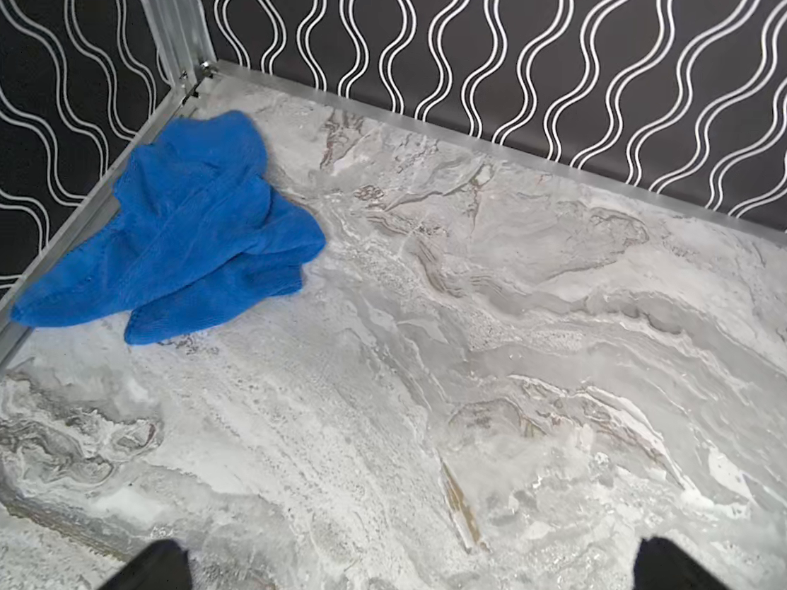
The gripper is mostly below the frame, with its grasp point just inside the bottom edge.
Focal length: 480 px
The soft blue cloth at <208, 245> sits 31.8 cm from the camera.
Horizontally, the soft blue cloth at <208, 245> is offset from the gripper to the left.
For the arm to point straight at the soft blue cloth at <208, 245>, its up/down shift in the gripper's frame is 2.3 cm down.
